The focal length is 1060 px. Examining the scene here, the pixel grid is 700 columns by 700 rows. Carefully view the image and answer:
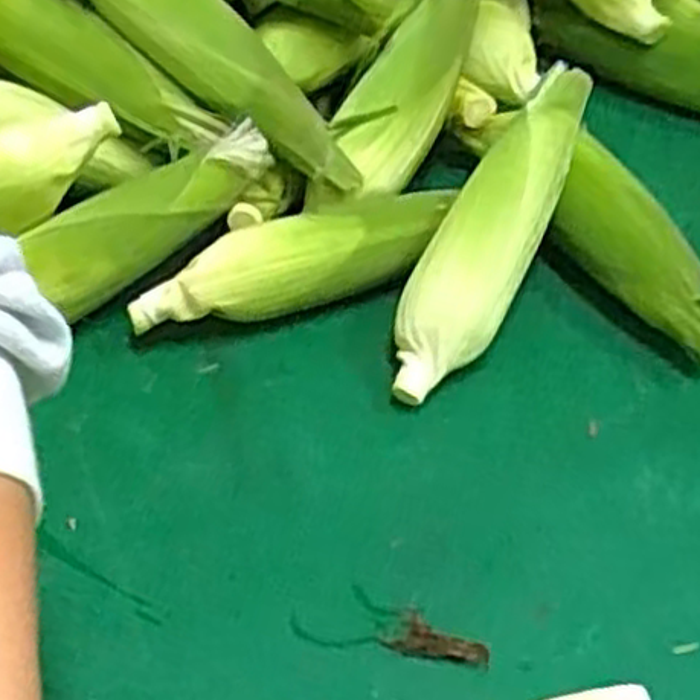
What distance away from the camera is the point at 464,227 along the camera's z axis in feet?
2.256

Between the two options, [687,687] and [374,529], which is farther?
[374,529]

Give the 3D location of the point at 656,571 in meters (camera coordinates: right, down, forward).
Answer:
(0.164, 0.119, 0.589)

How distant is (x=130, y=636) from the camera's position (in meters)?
0.569

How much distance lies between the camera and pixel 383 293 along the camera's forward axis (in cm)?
74.4

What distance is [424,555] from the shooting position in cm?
60.1

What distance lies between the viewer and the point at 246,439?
66.2 cm

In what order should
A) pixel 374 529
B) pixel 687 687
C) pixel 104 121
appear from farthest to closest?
pixel 104 121 → pixel 374 529 → pixel 687 687

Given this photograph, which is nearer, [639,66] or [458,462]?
[458,462]

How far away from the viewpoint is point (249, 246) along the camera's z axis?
0.709 meters

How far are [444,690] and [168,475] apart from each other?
0.691ft

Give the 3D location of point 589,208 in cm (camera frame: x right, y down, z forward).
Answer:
(15.6, -9.3, 71.5)

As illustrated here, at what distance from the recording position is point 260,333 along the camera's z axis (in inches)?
28.76

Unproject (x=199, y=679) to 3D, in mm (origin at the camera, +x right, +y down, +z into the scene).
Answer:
(-79, 172, 549)

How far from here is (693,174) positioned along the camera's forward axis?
854 mm

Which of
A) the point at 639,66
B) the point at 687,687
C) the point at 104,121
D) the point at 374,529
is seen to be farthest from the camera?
the point at 639,66

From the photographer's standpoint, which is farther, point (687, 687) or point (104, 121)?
point (104, 121)

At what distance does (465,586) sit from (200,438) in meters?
0.192

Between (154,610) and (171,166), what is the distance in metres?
0.313

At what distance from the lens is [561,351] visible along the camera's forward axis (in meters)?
0.722

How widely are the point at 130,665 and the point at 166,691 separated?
0.088 feet

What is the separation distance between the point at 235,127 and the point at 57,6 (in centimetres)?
15.8

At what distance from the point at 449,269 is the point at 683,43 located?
0.324m
